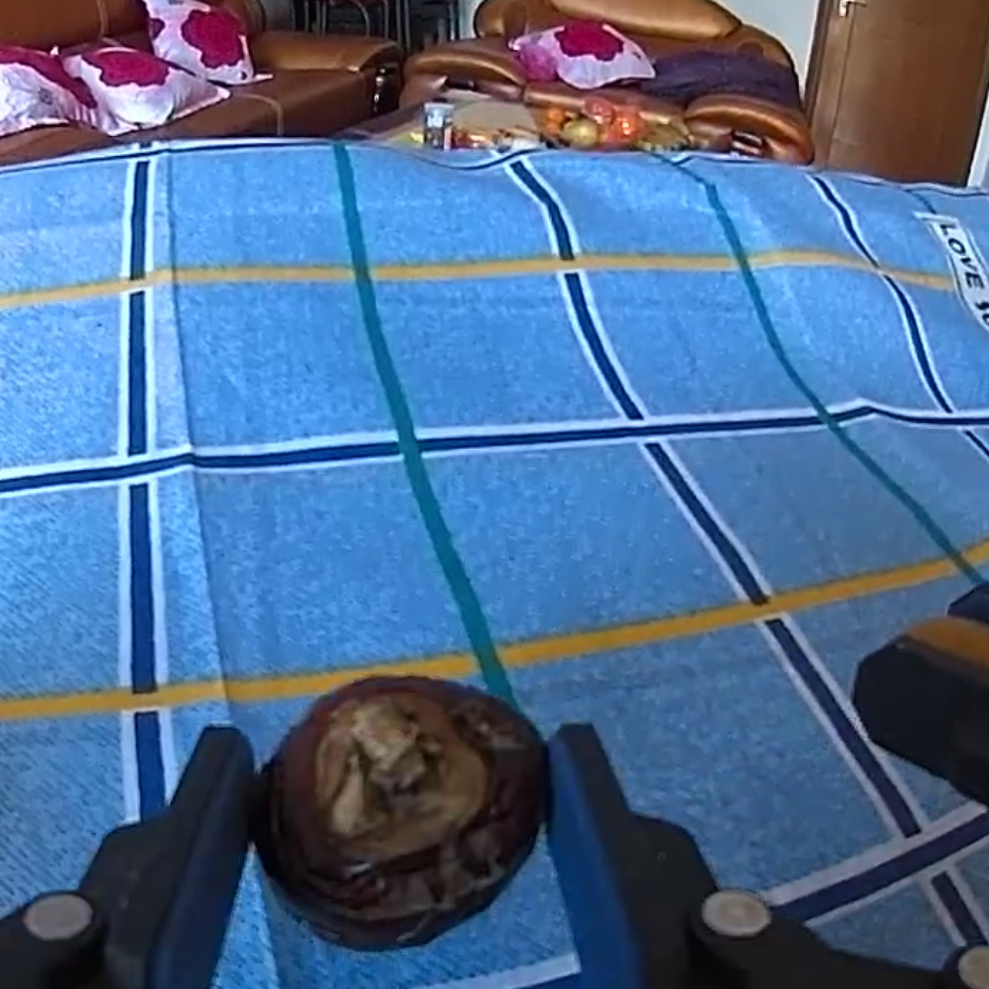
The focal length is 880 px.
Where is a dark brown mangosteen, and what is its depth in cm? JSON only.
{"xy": [409, 803], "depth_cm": 10.5}
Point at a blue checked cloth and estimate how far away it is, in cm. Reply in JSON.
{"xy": [280, 410], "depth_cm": 25.4}
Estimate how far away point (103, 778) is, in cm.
16.7
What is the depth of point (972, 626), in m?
0.124
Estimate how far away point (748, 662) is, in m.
0.199
